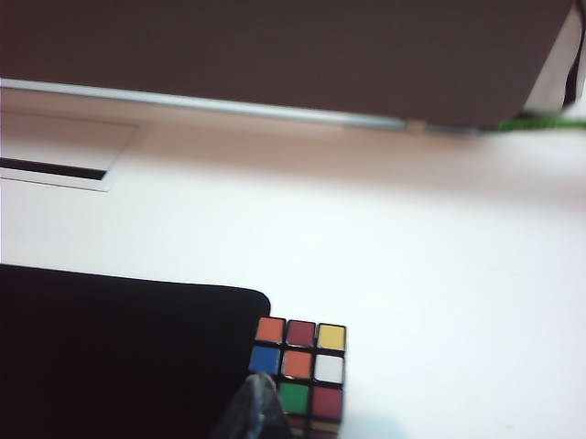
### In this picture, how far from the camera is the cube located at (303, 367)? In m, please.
0.242 m

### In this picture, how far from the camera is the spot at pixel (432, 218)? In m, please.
0.396 m

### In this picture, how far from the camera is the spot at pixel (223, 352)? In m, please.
0.305 m

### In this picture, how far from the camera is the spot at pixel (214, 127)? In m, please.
0.491 m

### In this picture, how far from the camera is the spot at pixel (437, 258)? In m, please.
0.364 m

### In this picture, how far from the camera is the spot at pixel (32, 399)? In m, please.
0.283 m

